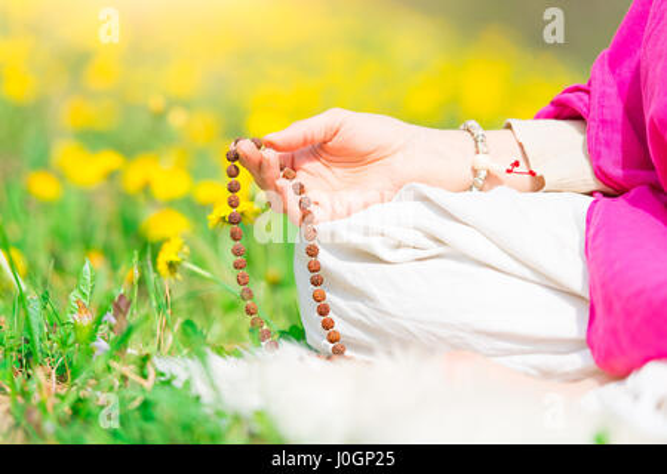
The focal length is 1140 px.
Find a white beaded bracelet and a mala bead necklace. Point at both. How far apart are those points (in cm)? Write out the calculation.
White beaded bracelet: pixel (479, 156), depth ≈ 104.9 cm
Mala bead necklace: pixel (309, 252), depth ≈ 96.8 cm
Difference across the image ≈ 17.8 cm
Depth difference = 104.9 - 96.8 = 8.1 cm
Straight-line distance = sqrt(difference across the image^2 + depth difference^2) = sqrt(17.8^2 + 8.1^2) = 19.6 cm
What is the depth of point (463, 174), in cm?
105.3
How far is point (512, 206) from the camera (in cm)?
92.3
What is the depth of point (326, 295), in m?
0.978
